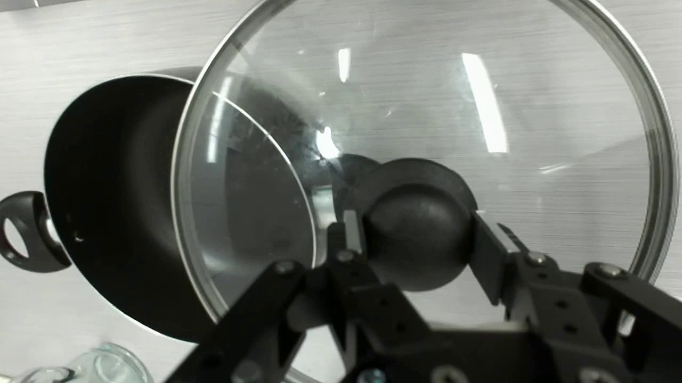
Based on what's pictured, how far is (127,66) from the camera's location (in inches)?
14.72

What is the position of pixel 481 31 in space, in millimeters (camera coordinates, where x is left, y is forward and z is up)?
(-110, 309, 128)

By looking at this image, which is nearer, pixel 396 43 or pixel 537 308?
pixel 537 308

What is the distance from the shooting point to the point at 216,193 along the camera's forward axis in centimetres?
20.7

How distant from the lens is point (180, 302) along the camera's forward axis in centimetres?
39.6

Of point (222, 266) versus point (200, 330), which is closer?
point (222, 266)

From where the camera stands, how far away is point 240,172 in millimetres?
205

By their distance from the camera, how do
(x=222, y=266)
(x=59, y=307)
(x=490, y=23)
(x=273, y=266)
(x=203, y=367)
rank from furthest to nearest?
(x=59, y=307), (x=490, y=23), (x=222, y=266), (x=273, y=266), (x=203, y=367)

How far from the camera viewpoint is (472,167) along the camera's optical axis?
34.6 cm

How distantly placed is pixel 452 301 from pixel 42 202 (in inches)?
15.88

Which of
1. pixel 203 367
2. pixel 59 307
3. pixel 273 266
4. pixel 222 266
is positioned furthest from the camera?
pixel 59 307

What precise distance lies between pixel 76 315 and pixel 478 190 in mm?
557

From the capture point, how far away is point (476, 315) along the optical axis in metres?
0.361

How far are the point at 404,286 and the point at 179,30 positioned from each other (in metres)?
0.318

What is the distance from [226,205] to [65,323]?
51.3cm

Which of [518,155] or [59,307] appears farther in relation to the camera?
[59,307]

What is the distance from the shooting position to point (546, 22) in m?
0.297

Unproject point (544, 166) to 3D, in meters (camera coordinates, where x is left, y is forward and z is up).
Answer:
(-0.174, 0.337, 0.023)

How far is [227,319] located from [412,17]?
11.51 inches

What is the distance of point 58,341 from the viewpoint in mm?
579

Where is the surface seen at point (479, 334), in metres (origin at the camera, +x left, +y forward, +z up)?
(-0.034, 0.095, -0.035)

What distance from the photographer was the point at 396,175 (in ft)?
0.524

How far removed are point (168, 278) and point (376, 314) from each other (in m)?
0.382
